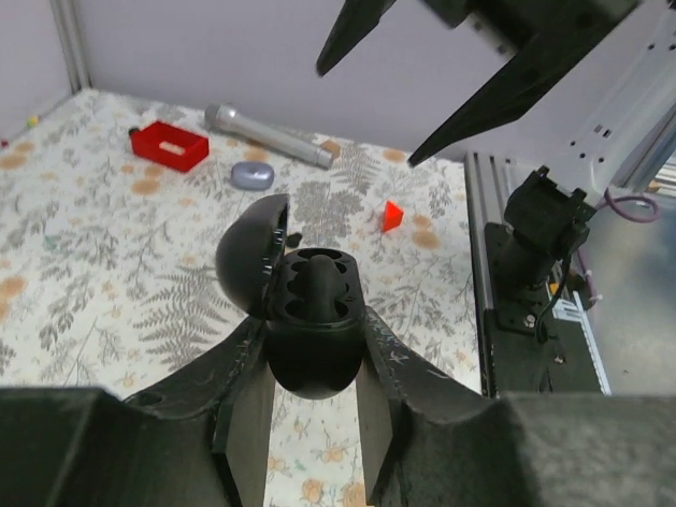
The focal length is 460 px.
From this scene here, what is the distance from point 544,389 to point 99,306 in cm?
48.7

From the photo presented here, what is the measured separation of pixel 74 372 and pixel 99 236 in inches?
7.72

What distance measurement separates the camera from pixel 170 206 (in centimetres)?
62.7

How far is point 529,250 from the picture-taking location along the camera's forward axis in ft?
1.85

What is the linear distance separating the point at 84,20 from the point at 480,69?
2.221 ft

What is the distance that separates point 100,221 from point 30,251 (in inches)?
3.46

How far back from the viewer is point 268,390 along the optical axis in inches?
4.67

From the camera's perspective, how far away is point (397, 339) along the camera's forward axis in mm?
110

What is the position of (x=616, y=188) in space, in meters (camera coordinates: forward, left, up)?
(0.831, -0.492, 0.115)

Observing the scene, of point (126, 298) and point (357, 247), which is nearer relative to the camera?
point (126, 298)

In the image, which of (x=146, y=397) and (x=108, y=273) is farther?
(x=108, y=273)

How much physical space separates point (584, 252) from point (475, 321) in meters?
0.24

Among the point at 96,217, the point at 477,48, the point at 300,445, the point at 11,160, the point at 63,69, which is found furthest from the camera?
the point at 63,69

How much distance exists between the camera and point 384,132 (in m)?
0.84

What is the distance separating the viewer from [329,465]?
407 millimetres

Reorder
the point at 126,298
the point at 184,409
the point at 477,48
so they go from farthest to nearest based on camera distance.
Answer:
1. the point at 477,48
2. the point at 126,298
3. the point at 184,409

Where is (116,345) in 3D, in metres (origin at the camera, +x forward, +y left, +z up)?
(0.461, 0.226, -0.094)

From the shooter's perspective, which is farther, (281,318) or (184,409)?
(281,318)

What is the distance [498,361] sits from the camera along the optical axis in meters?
0.52

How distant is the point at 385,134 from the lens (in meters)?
0.84

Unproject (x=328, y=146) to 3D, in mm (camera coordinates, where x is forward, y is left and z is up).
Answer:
(774, 17, 178)

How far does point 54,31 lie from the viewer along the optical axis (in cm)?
76.6

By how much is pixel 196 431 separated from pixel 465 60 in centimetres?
79.9
